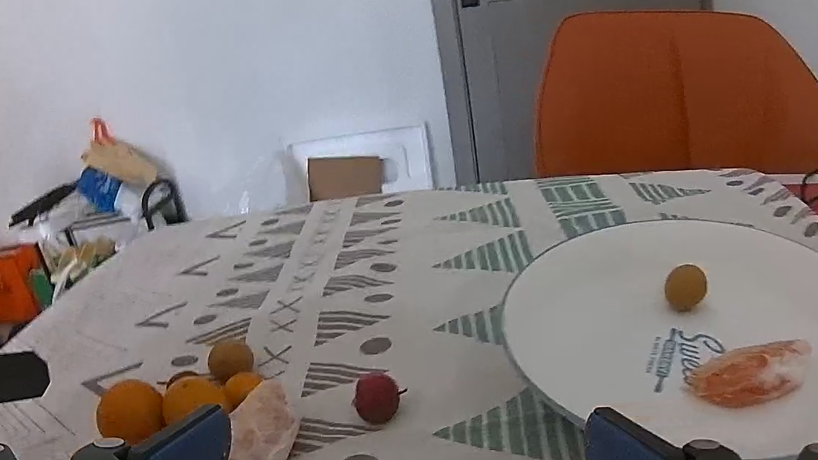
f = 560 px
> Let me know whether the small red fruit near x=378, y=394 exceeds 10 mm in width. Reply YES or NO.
YES
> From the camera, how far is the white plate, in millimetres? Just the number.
294
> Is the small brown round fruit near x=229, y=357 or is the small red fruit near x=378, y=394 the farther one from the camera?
small brown round fruit
